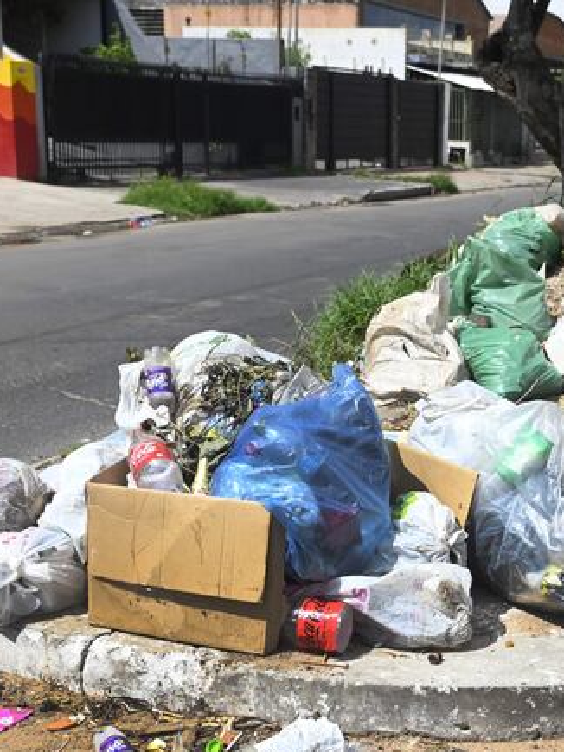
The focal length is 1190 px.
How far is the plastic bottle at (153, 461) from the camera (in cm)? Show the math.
Edge pixels: (155, 433), (155, 490)
Actual size ~ 18.6 cm
Size in the image = 490 - 433 = 57 px
Distance from the camera = focal length * actual size / size in the image = 1190 * 18.6 / 57 = 388.3 cm
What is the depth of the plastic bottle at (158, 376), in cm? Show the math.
Edge pixels: (158, 346), (171, 415)
Actual size ~ 27.0 cm
Size in the image = sqrt((171 - 158)**2 + (415 - 346)**2) = 70 px
Distance from the camera = focal length * actual size / size in the image = 1190 * 27.0 / 70 = 459.0 cm
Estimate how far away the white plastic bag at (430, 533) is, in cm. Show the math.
Edge pixels: (424, 491), (424, 563)
Actual size ~ 23.7 cm
Size in the image = 563 - 491 = 72 px
Distance from the camera = focal length * actual size / size in the image = 1190 * 23.7 / 72 = 391.7 cm
